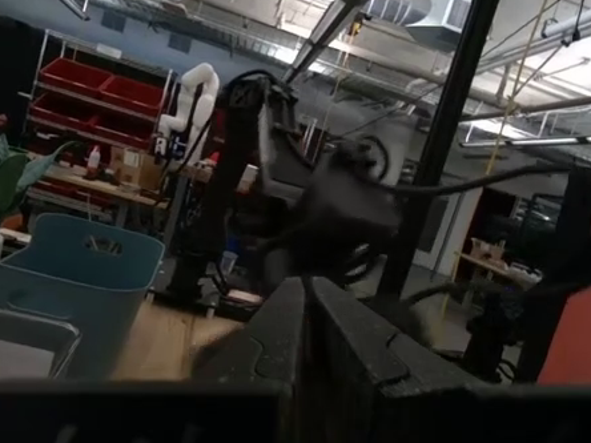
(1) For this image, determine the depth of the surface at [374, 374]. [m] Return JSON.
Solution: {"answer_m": 0.062}
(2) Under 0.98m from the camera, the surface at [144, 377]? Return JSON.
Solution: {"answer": true}
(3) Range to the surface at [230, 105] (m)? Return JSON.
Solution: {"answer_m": 0.571}
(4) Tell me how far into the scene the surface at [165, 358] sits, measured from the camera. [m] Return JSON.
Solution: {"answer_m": 0.555}
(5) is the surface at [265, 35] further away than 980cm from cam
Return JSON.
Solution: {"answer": false}
